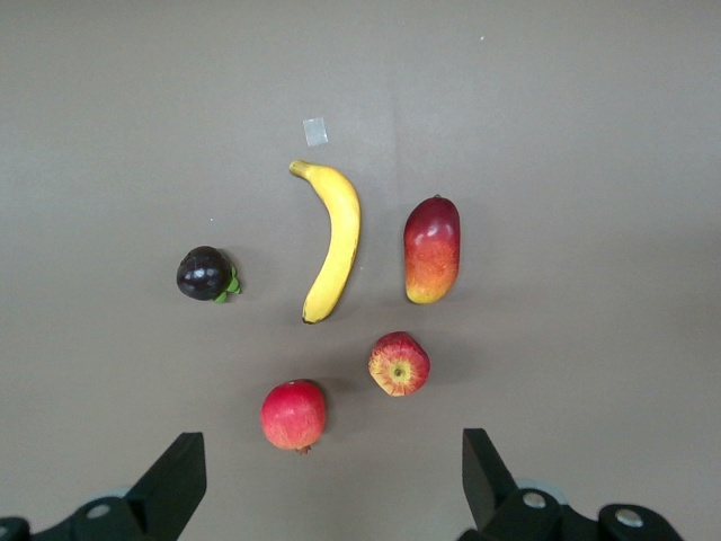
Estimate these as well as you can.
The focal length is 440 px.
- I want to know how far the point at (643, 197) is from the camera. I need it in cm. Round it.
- 51 centimeters.
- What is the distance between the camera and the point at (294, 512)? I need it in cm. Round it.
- 58 centimeters.
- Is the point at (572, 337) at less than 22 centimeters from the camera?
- No.
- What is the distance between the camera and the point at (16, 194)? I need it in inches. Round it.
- 21 inches.
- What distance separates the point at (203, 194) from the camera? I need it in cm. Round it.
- 52 centimeters.
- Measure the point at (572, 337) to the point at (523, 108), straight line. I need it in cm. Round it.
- 28 centimeters.
